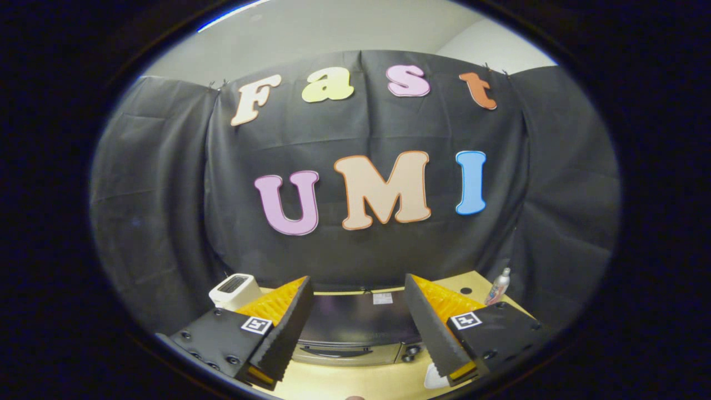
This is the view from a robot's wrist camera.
**Question:** Distance between the white toaster-like appliance near 235,289 and the small bottle near 499,287 please
(in inches)
**Answer:** 37.1 inches.

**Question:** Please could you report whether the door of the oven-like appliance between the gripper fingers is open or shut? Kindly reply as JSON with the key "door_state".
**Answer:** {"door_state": "shut"}

**Question:** What distance separates the white toaster-like appliance near 235,289 from the camera, in inches?
**Answer:** 18.5 inches.

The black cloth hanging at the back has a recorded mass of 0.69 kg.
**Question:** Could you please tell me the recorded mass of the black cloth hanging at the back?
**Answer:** 0.69 kg

**Question:** please estimate depth for the toaster oven near 356,325
(in inches)
**Answer:** 12.2 inches.

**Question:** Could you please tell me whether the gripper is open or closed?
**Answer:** It is open.

**Question:** In terms of distance to the camera, which is greater: point 490,147 or the small bottle near 499,287?
**Answer:** Point 490,147.

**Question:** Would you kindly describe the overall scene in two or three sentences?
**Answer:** A fisheye view shows two black and yellow gripper fingers reaching towards a light-coloured tabletop with an oven-like appliance on it. Behind it hangs a black cloth decorated with large colourful letters. A white box-like object stands to the left and a small bottle to the right.

